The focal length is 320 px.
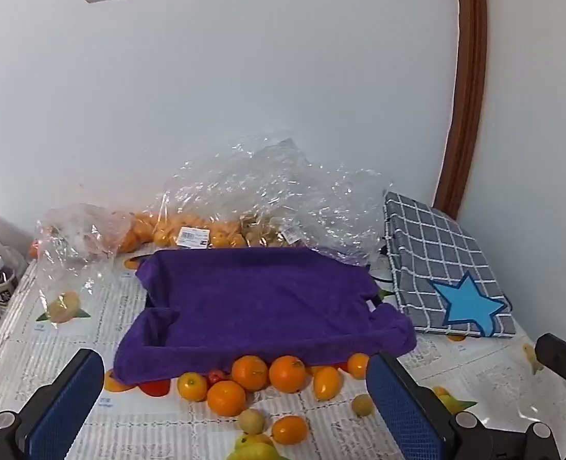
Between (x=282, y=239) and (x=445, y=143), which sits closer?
(x=282, y=239)

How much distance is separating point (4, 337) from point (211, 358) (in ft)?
1.03

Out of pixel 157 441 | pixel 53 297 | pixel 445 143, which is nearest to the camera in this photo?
pixel 157 441

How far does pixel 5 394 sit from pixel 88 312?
0.587 feet

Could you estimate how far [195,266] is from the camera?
48.8 cm

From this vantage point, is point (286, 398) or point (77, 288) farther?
point (77, 288)

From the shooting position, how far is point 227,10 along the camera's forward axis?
489 mm

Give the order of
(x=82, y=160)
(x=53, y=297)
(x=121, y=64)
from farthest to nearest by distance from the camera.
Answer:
(x=82, y=160) > (x=121, y=64) > (x=53, y=297)

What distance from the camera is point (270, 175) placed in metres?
0.60

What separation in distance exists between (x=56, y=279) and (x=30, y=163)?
31.2 centimetres

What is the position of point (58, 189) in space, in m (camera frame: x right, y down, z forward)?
(-0.467, -0.100, 0.543)

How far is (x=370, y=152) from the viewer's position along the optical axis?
705 millimetres

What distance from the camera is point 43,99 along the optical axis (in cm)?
45.3

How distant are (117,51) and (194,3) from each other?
171 millimetres

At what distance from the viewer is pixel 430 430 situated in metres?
0.06

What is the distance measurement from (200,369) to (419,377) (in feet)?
0.93

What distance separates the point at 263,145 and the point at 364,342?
43.0cm

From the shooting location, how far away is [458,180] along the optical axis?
74.4 cm

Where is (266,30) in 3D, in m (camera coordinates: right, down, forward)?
(-0.016, -0.390, 0.528)

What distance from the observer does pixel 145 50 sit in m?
0.48

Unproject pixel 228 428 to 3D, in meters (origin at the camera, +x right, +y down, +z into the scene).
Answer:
(-0.050, 0.204, 0.277)

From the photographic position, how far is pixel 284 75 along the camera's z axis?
0.58 metres

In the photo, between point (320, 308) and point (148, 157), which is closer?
point (320, 308)
